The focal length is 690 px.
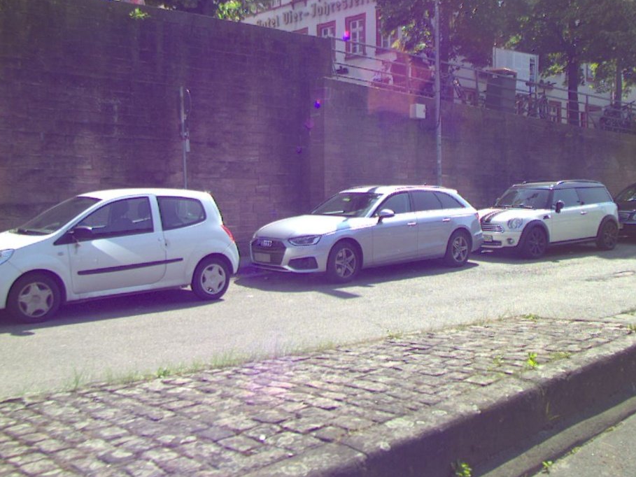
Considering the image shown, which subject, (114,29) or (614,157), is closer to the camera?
(114,29)

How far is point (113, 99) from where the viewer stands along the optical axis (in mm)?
11735

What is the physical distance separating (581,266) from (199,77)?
304 inches

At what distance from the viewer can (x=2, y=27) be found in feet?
34.4

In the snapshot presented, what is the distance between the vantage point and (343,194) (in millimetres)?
12600

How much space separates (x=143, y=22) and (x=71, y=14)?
1.32 metres

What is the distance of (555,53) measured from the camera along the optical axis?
28.1m

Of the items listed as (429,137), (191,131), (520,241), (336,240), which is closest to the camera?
(336,240)

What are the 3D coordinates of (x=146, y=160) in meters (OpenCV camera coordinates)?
(-3.07, -1.34, 12.18)

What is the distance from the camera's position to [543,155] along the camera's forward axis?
18.8 meters

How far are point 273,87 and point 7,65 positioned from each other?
17.4 ft

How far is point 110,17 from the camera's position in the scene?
11.6m

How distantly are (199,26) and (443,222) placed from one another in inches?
224

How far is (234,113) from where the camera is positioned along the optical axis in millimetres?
13394

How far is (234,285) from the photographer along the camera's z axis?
10.6 m

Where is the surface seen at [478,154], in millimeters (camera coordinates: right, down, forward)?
(3927, -2011, 17195)

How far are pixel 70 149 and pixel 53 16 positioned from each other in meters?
2.12

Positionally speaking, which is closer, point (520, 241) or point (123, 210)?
point (123, 210)

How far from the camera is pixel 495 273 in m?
11.9

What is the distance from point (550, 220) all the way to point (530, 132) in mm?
5108

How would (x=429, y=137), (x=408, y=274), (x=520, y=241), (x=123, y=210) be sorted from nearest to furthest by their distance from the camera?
(x=123, y=210) → (x=408, y=274) → (x=520, y=241) → (x=429, y=137)

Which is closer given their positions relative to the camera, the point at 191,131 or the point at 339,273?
the point at 339,273

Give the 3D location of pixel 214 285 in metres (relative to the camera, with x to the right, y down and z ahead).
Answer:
(-1.40, 0.60, 9.39)
